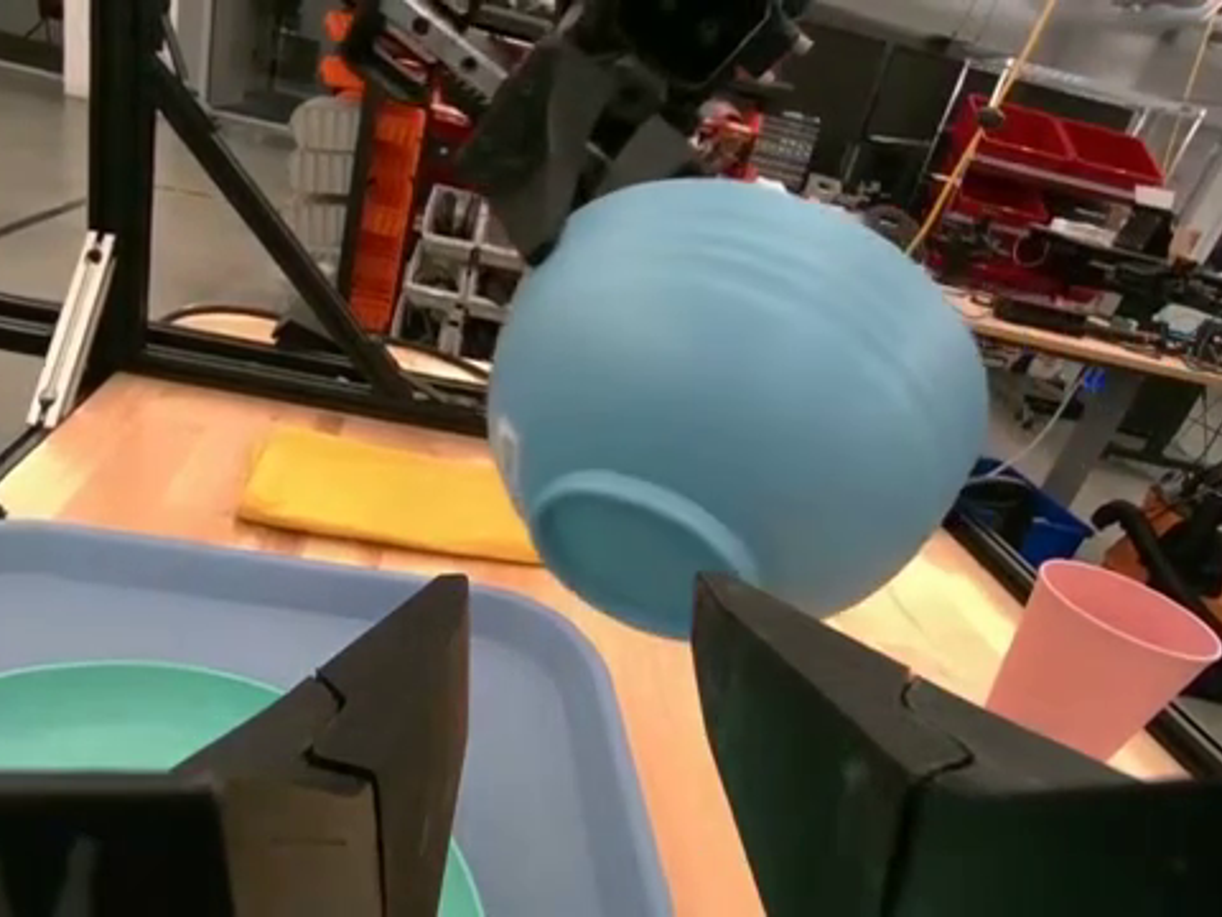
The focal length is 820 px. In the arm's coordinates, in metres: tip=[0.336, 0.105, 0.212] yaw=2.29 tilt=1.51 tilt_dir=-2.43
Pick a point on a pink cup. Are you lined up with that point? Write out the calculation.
Pink cup: at (1113, 648)
Where the gripper would land if lowered straight down: below the picture
Gap right in the picture ≈ 0.315 m
Gap up in the picture ≈ 0.233 m
Picture right, in the arm's axes = (cos(yaw), sin(yaw)) = (cos(2.29), sin(2.29)) = (-0.659, 0.752)
Picture up, in the arm's axes = (-sin(yaw), cos(yaw)) = (-0.752, -0.659)
Move = gap right × picture right + gap up × picture up = 0.315 × (-0.659, 0.752) + 0.233 × (-0.752, -0.659) = (-0.383, 0.083) m
New position = tip + move = (0.336, 0.105) + (-0.383, 0.083) = (-0.047, 0.188) m
Length of the move = √((-0.383)² + 0.083²) = 0.392 m
Lined up (within 0.02 m)? 0.392 ≥ 0.02, so no
